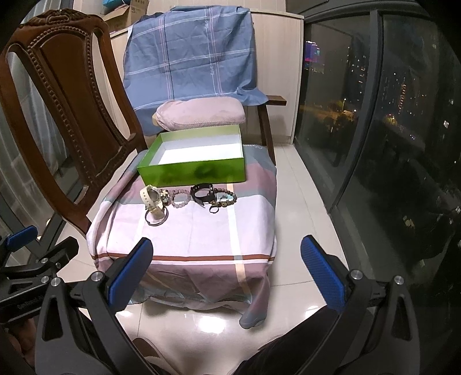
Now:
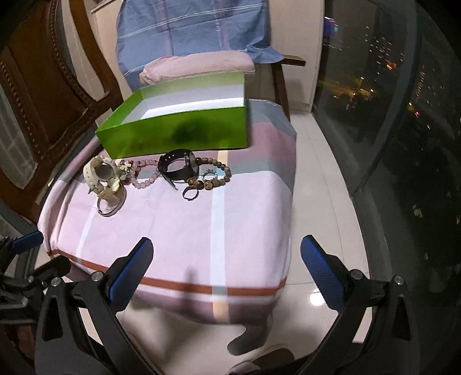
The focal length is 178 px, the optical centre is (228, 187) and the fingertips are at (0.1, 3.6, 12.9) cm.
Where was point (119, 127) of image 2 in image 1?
[153, 166]
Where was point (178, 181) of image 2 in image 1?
[205, 203]
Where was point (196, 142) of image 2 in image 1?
[211, 178]
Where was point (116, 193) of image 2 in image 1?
[162, 210]
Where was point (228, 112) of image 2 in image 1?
[234, 160]
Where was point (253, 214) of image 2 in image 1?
[251, 219]
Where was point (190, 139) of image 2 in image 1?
[207, 176]
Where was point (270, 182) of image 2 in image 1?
[260, 201]
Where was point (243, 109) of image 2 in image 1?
[243, 158]
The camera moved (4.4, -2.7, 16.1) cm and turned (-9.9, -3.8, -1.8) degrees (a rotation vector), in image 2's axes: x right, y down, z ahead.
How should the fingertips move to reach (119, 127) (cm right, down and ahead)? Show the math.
Match in image 1: (153, 166)
Lens distortion: too large to triangulate
Depth by eye ≈ 24.3 cm
Right of the camera ≈ -18.1 cm
Down from the camera ≈ -9.9 cm
From the fingertips = (right, down, depth) - fingertips = (-18.1, -9.9, 24.3) - (0.1, 3.6, 12.9) = (-18.2, -13.5, 11.4) cm
Would the fingertips close on that exact spot? no
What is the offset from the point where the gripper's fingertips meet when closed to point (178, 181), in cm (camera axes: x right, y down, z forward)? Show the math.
Match in image 1: (205, 203)
Lens distortion: small
With the camera's turn undone = (205, 203) rotated by (9.9, 3.8, 1.8) degrees = (217, 172)
Shift in x = 217 - 178 = 39 px
Pixels from centre = 217 - 228 = -11 px
Depth = (focal length · move right - pixels from centre · move ahead) / shift = (178 · 4.4 - (-11) · 16.1) / 39 = (783.2 - (-177.1)) / 39 = 960.3 / 39 = 24.6 cm
Right of the camera ≈ -7.1 cm
Down from the camera ≈ -0.8 cm
From the fingertips = (right, down, depth) - fingertips = (-7.1, -0.8, 24.6) - (0.1, 3.6, 12.9) = (-7.2, -4.4, 11.7) cm
Would the fingertips close on that exact spot? no
